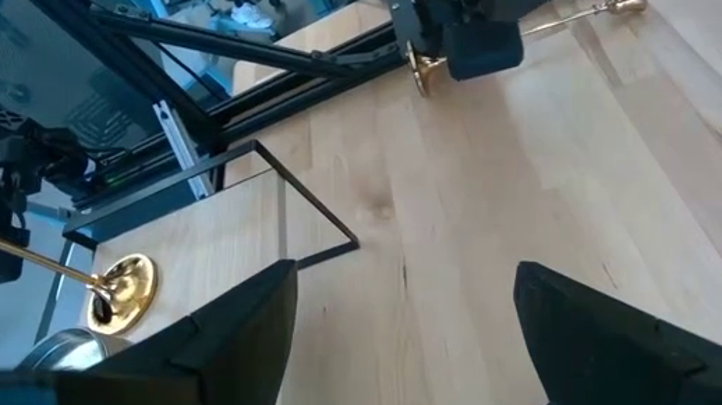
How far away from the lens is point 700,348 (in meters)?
0.064

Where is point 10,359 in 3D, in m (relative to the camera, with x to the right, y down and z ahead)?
(-1.615, 0.727, 2.093)

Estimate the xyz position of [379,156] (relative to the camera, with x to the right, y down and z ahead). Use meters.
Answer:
(0.022, -0.053, 0.522)

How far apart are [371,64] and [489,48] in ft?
0.808

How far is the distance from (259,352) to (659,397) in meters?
0.062

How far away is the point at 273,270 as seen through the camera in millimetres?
98

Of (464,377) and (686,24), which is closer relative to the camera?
(464,377)

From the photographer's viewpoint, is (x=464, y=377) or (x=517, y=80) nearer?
(x=464, y=377)

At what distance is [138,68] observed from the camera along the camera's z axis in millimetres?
553

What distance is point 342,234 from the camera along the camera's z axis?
48.7 centimetres

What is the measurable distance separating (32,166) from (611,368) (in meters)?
0.776

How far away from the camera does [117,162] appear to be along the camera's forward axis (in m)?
0.739

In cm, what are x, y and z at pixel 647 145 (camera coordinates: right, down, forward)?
(25.1, -5.0, 38.8)

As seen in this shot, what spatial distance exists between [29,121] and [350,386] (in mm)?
600

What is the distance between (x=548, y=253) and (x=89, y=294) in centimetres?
39.1

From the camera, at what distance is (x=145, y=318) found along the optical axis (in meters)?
0.342

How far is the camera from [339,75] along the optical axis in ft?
1.945

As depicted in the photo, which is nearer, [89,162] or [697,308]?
[697,308]

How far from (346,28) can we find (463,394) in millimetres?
536

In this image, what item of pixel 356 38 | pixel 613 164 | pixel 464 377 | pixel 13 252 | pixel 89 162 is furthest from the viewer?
pixel 89 162

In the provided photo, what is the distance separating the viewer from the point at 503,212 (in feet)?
1.369

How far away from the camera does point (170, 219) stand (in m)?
0.388

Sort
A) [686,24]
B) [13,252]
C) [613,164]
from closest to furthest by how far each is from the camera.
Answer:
[13,252]
[613,164]
[686,24]
